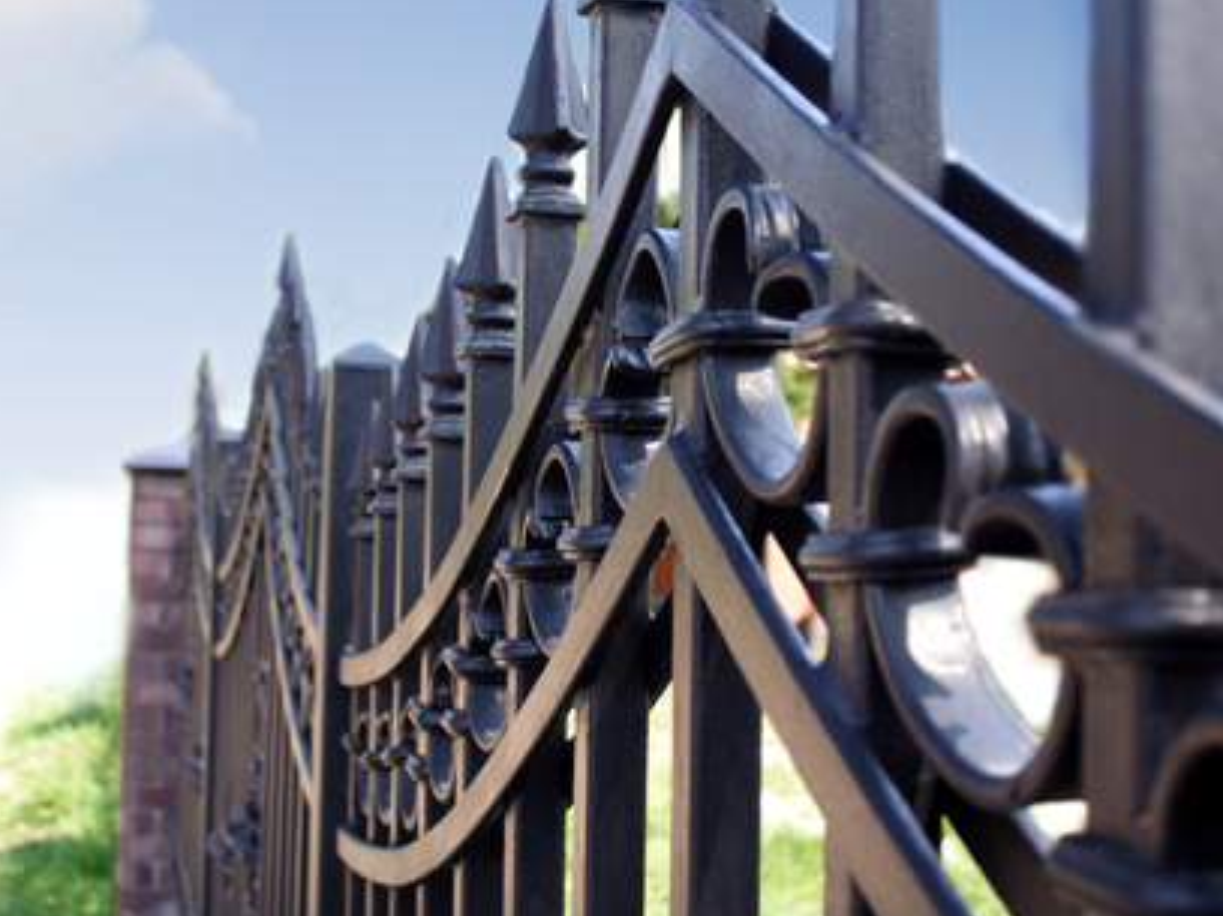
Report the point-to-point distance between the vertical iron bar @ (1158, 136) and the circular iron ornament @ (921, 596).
approximately 191 millimetres
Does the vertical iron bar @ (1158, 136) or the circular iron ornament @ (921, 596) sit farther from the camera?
the circular iron ornament
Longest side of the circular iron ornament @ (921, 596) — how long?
approximately 118 millimetres
